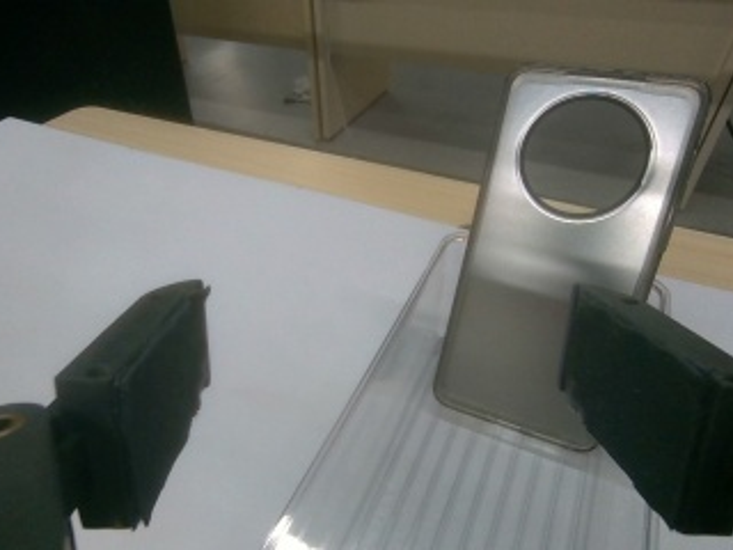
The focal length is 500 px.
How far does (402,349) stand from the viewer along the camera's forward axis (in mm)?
290

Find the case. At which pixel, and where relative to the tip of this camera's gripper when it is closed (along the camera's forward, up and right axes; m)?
(564,264), offset (0.118, 0.011, 0.087)

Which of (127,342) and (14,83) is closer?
(127,342)

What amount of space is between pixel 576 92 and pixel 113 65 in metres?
1.53

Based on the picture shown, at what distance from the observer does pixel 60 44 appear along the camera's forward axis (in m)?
1.28

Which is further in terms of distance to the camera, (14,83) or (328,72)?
(328,72)

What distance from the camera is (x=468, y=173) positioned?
1732 mm

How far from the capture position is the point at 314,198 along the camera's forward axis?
16.24 inches

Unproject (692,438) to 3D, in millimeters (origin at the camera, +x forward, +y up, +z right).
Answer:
(69, -22, 44)

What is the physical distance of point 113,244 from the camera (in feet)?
1.22

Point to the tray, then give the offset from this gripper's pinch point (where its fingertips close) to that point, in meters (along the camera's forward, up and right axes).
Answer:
(392,470), offset (0.122, -0.086, 0.010)

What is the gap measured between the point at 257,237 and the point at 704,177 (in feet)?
5.69

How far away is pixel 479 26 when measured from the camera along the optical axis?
1462 mm

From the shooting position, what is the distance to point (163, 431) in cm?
7.6

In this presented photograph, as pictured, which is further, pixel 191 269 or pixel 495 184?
pixel 191 269

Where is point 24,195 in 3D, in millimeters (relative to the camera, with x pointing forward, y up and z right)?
(429, 71, -309)

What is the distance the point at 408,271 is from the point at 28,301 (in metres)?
0.26

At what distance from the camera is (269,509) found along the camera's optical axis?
0.22 metres

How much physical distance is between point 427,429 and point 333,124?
177.8cm
